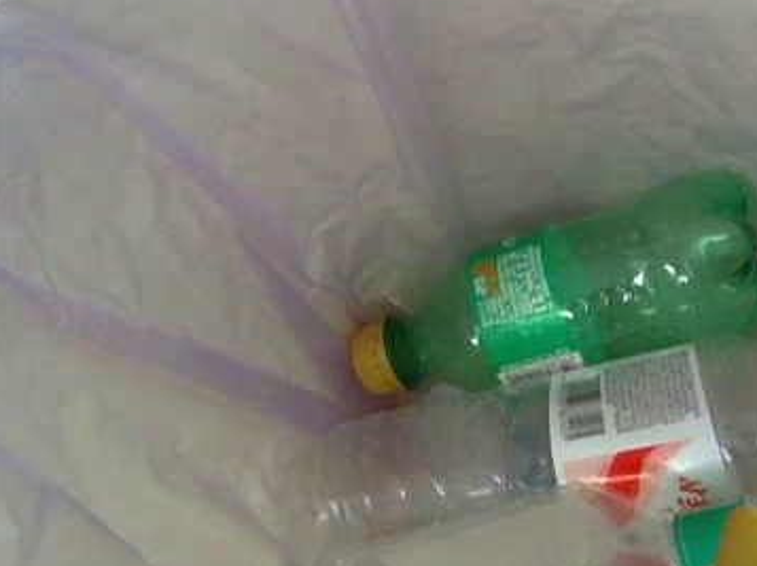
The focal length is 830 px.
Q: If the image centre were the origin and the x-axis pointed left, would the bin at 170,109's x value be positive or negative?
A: positive
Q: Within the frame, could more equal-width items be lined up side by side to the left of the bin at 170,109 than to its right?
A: no
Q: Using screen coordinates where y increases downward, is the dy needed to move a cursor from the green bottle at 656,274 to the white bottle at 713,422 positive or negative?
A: positive
